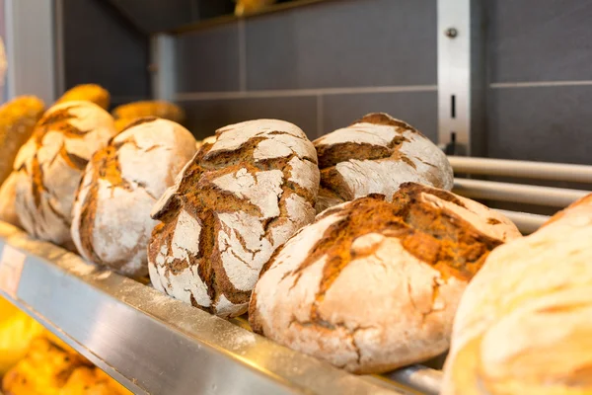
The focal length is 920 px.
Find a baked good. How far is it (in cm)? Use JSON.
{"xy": [377, 277], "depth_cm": 78.3}
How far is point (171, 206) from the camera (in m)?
0.921
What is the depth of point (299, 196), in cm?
87.4
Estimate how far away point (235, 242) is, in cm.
87.2
